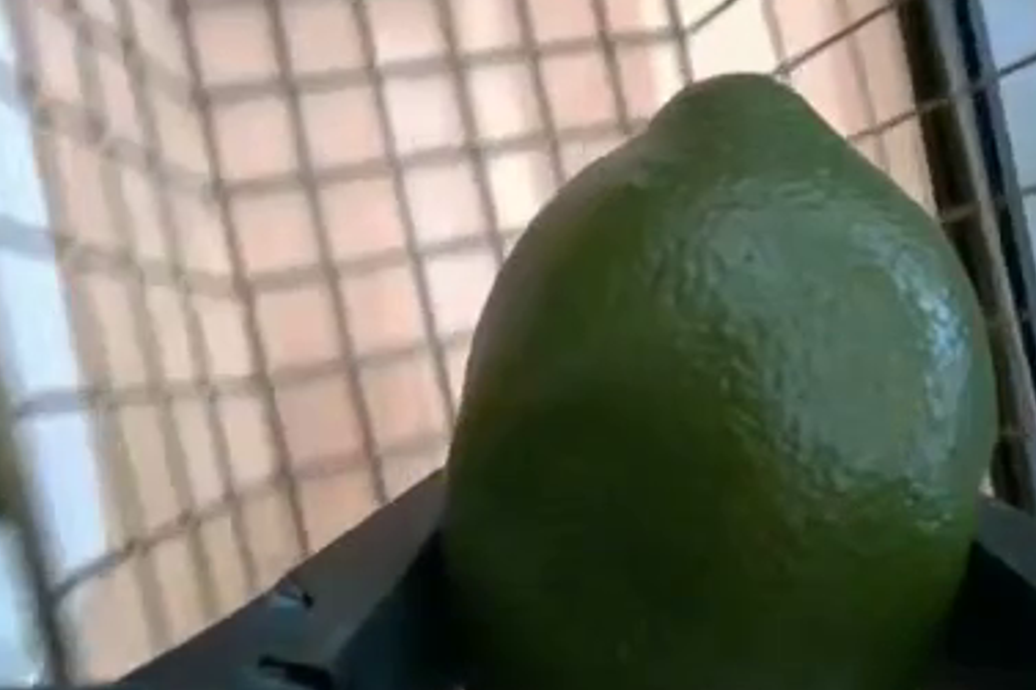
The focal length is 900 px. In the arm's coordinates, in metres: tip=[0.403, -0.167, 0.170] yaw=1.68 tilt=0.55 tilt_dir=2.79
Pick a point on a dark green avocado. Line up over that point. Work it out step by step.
Dark green avocado: at (718, 465)
Going straight down, the gripper lands at: (669, 521)
Gap right in the image ≈ -0.010 m, after correcting for the viewing angle (in raw pixels, the point is right of the landing spot)
Gap up in the image ≈ 0.006 m
Image right, in the arm's axes = (cos(yaw), sin(yaw)) = (cos(1.68), sin(1.68)) = (-0.109, 0.994)
Image up, in the arm's axes = (-sin(yaw), cos(yaw)) = (-0.994, -0.109)
Move = gap right × image right + gap up × image up = -0.010 × (-0.109, 0.994) + 0.006 × (-0.994, -0.109) = (-0.005, -0.011) m
Goal = tip + move = (0.403, -0.167) + (-0.005, -0.011) = (0.398, -0.178) m
Length of the move = √((-0.005)² + (-0.011)²) = 0.012 m
Lined up already (within 0.02 m)? 0.012 < 0.02, so yes
